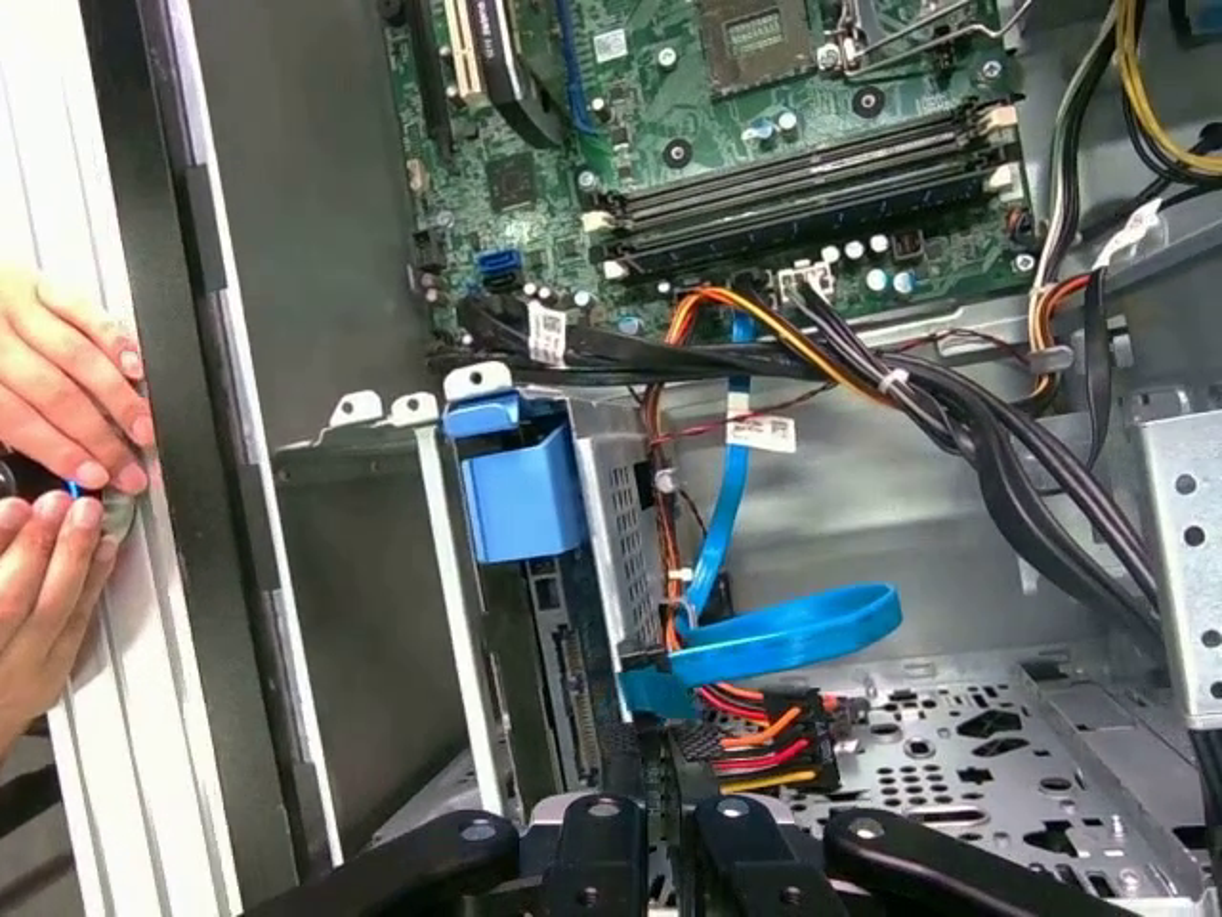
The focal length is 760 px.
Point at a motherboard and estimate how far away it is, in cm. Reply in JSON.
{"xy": [617, 153], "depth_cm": 31.5}
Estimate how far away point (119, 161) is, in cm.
18.7
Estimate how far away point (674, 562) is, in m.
0.258
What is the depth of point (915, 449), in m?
0.309
